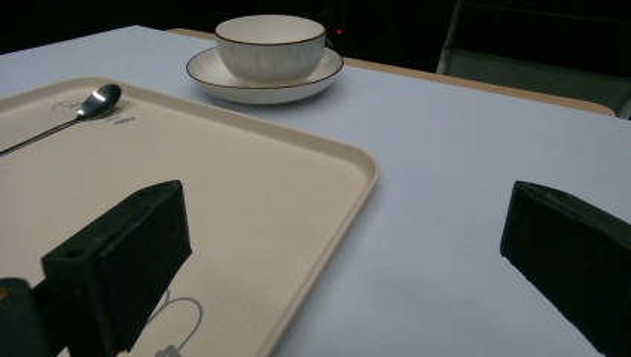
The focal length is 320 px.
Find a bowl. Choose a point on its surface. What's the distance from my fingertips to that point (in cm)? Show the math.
Where the fingertips would meet: at (340, 197), depth ≈ 11.2 cm
Bowl: at (270, 45), depth ≈ 29.9 cm
Forward = object depth - fingertip depth = 29.9 - 11.2 = 18.7 cm
Right of the fingertips ≈ -5.0 cm
Down from the fingertips ≈ -13.0 cm
Total distance = √(forward² + right² + down²) = √(18.7² + (-5.0)² + (-13.0)²) = 23.3 cm
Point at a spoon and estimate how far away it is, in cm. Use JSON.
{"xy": [101, 100], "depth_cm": 31.7}
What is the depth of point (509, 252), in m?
0.091
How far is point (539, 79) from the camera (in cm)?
143.7
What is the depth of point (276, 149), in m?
0.275
